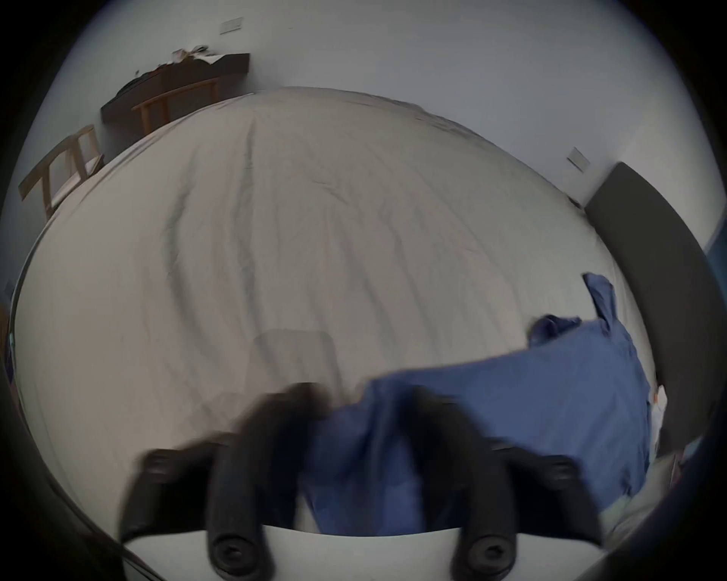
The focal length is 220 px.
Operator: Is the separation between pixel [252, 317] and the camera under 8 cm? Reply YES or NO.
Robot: NO
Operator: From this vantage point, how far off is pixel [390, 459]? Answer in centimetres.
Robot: 9.0
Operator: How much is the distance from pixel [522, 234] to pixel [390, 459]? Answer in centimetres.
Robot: 32.7
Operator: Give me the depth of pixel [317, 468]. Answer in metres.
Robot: 0.083
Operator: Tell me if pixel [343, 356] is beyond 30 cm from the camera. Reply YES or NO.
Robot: NO
